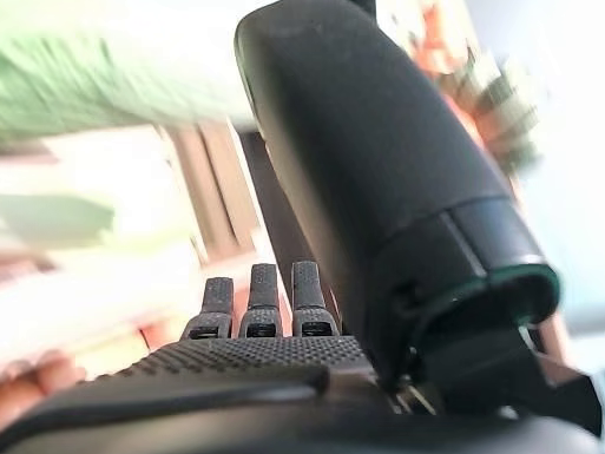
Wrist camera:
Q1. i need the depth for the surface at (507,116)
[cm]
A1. 51.4

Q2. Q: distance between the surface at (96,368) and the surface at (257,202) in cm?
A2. 28.5

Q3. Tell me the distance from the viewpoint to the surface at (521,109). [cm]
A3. 50.8

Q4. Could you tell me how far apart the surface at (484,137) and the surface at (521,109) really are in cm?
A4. 5.7

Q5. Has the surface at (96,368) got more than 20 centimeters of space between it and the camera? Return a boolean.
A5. True

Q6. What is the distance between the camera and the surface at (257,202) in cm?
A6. 52.2

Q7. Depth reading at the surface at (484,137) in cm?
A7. 53.6

